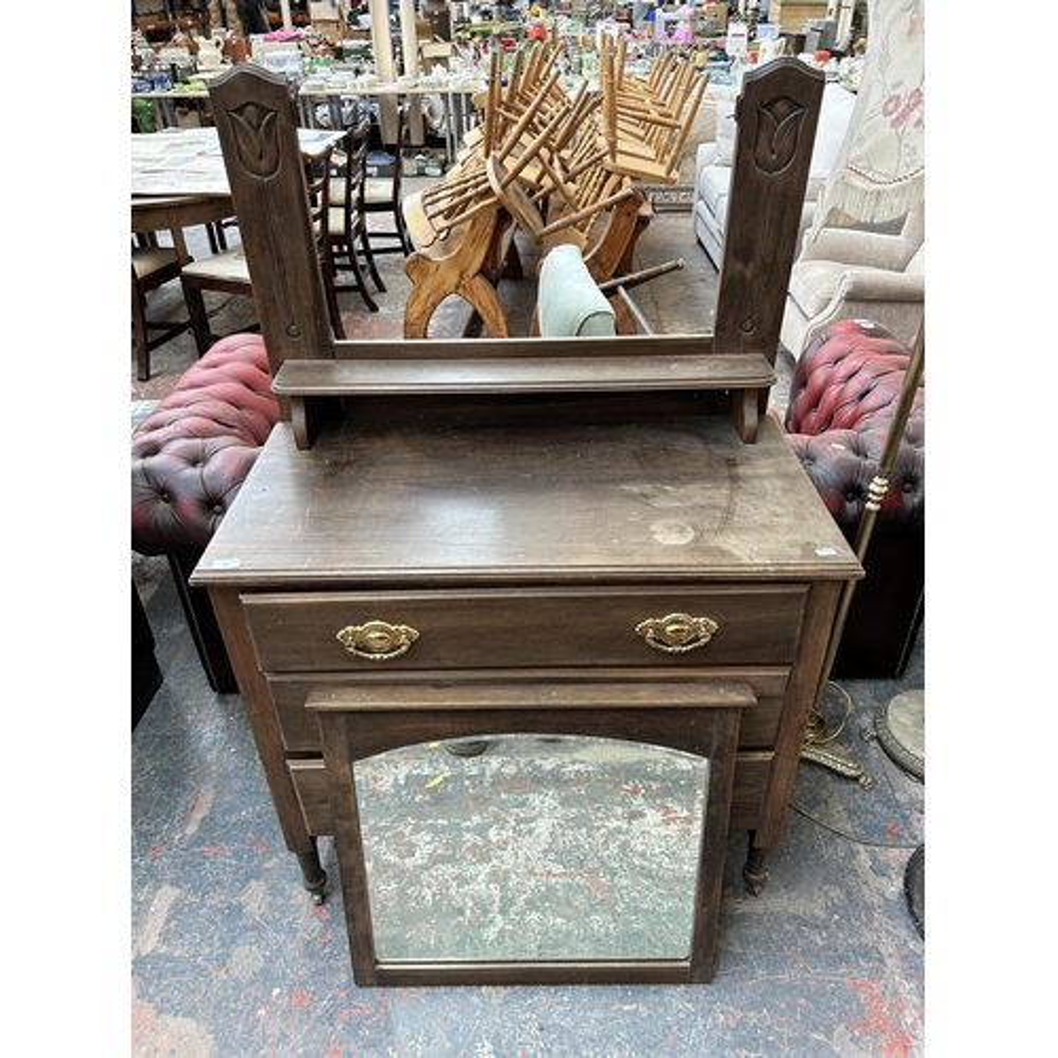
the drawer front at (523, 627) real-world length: 0.71 metres
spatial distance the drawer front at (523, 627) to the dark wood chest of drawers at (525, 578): 0.08 metres
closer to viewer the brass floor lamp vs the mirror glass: The mirror glass
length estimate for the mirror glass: 0.51 metres
